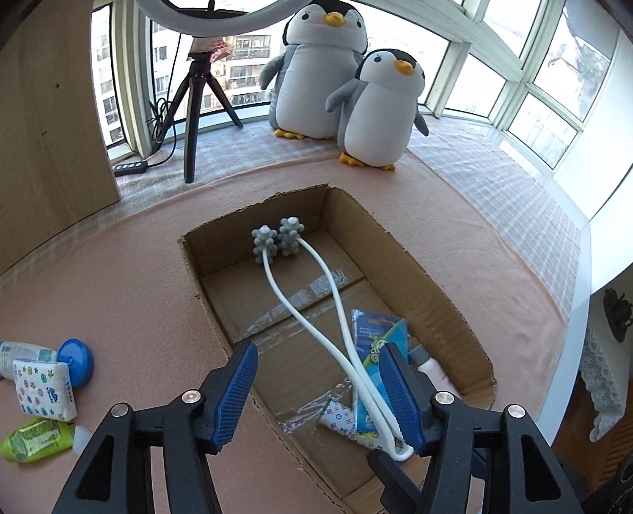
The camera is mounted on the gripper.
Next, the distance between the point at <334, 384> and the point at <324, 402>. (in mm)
Estimated: 18 millimetres.
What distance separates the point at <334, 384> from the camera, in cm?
Somewhere near 20.1 centimetres.
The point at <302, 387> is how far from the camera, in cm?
Estimated at 19.5 centimetres.
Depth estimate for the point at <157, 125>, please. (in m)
0.323 metres or so.
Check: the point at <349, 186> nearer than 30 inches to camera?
yep
